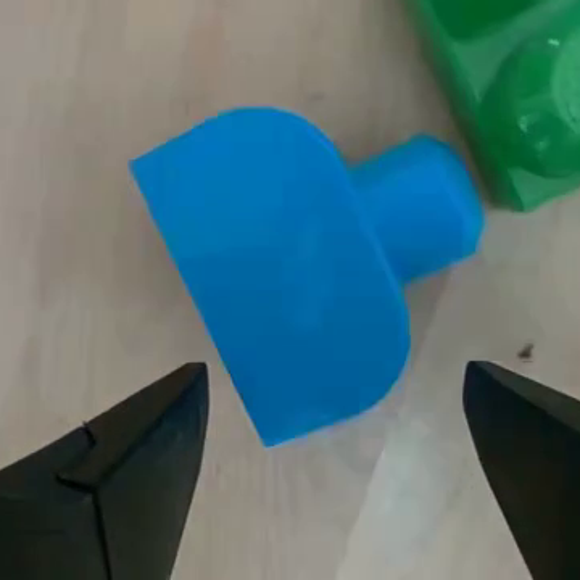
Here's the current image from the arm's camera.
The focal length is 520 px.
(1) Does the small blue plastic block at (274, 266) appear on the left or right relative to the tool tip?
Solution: Left, that's it.
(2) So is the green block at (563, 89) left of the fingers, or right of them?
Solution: Right!
